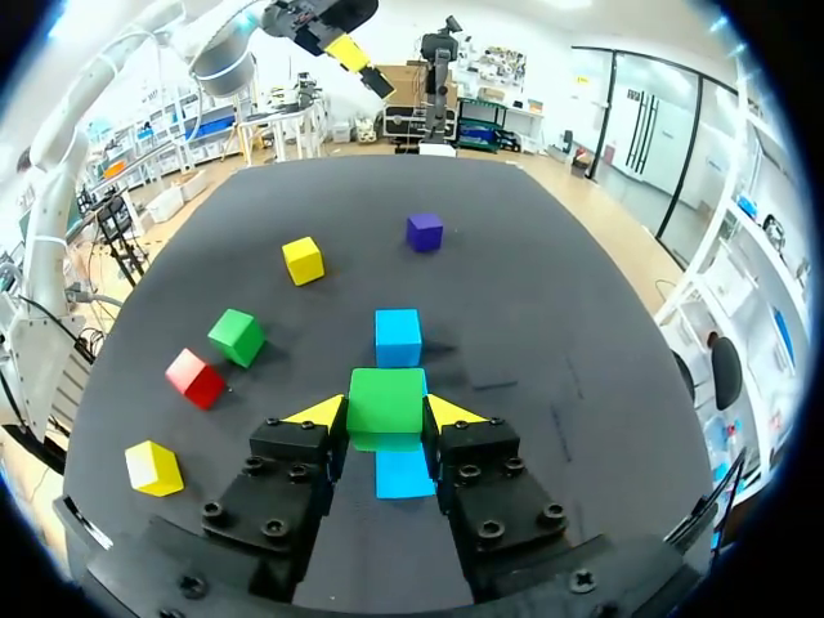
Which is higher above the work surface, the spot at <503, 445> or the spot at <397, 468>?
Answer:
The spot at <503, 445>
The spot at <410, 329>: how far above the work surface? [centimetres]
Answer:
About 3 cm
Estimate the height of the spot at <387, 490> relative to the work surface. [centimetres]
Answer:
About 3 cm
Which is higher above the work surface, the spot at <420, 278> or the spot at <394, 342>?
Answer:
The spot at <394, 342>
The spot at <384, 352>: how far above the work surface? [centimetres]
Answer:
About 2 cm
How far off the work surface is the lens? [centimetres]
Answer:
About 17 cm
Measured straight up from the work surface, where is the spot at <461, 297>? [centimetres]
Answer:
About 0 cm
